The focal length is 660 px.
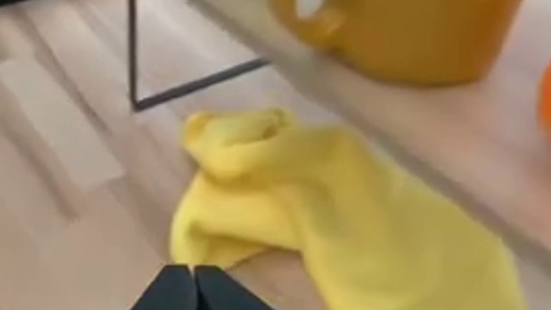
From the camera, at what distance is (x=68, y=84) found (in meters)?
0.58

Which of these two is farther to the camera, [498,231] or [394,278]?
[394,278]

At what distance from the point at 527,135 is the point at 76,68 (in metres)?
0.41

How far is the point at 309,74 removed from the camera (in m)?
0.37

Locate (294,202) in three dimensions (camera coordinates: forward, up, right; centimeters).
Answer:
(46.4, -3.3, 1.1)

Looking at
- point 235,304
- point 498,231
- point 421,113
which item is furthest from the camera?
point 421,113

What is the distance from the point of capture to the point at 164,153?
527mm

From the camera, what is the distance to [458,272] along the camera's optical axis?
0.45 m

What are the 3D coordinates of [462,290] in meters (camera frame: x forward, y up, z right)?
(0.440, -0.085, 0.113)

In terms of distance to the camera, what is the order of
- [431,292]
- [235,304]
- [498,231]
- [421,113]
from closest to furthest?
[235,304] < [498,231] < [421,113] < [431,292]

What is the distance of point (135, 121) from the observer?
0.55 m

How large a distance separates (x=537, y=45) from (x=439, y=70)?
81 mm

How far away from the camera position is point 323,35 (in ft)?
1.17

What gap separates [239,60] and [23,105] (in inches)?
8.27

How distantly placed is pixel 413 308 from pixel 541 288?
0.317 ft

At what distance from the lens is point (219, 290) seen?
0.310 feet

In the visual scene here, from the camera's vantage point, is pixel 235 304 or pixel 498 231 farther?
pixel 498 231

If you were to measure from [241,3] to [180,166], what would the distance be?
5.95 inches

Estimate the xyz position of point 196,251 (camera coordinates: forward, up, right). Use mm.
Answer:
(427, -63, -52)

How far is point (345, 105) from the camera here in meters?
0.35

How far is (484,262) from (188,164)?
0.22m

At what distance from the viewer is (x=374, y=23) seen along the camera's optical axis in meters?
0.35
